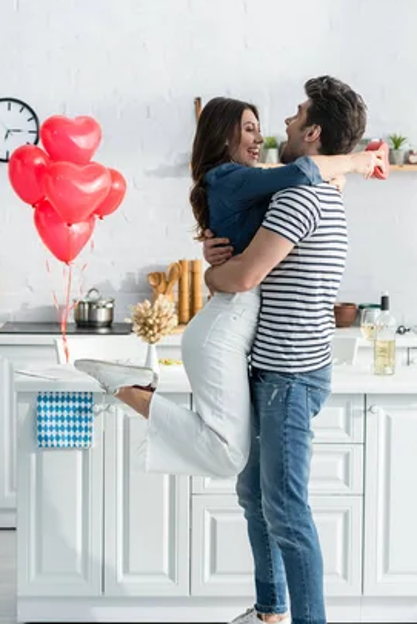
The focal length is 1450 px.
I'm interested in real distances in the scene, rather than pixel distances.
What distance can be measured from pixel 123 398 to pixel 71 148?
3.94ft

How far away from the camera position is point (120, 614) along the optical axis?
460cm

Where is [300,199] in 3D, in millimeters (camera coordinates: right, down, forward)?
(241, -295, 3787)

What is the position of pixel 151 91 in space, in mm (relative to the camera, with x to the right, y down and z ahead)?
(-250, -970, 6381)

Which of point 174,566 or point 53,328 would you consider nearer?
point 174,566

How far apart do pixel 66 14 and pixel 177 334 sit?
4.94 ft

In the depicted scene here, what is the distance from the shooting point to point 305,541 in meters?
3.89

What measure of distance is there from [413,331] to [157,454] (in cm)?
251

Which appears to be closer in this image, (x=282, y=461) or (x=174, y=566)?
(x=282, y=461)

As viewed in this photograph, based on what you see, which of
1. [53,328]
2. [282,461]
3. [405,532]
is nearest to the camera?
[282,461]

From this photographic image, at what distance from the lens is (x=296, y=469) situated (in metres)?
3.88

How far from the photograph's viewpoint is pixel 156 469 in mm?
4001

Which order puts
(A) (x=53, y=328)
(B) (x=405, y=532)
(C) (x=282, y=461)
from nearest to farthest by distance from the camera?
(C) (x=282, y=461), (B) (x=405, y=532), (A) (x=53, y=328)

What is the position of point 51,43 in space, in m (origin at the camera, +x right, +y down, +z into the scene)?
(-0.68, -1.17, 6.34)

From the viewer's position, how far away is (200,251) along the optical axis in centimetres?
646

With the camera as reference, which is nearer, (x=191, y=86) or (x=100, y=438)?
(x=100, y=438)

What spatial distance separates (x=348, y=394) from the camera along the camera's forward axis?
4.55 m

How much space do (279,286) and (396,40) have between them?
2.84m

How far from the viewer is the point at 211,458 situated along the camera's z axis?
13.0ft

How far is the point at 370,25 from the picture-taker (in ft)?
20.9

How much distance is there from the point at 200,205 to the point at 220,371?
465mm

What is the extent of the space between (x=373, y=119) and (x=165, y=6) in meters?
1.04

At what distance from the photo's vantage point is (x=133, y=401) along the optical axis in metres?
4.08
